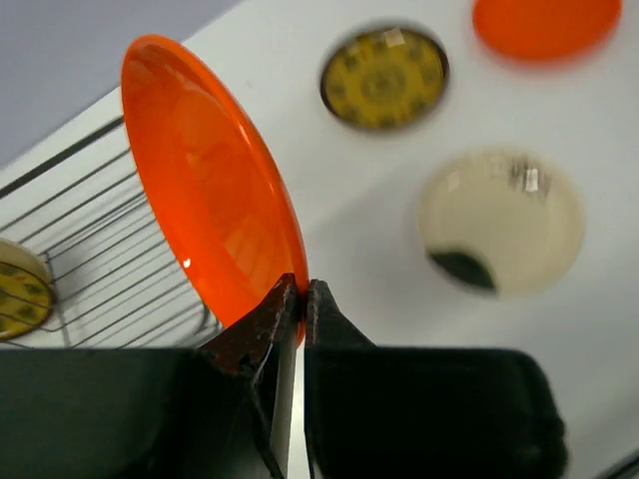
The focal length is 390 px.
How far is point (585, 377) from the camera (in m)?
0.337
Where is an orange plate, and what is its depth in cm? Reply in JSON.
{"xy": [526, 30], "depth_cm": 44.8}
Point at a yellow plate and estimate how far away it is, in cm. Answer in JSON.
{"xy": [384, 79], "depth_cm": 47.3}
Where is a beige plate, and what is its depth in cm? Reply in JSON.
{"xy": [497, 207], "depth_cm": 39.8}
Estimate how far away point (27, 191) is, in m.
0.555
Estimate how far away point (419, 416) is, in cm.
3.1
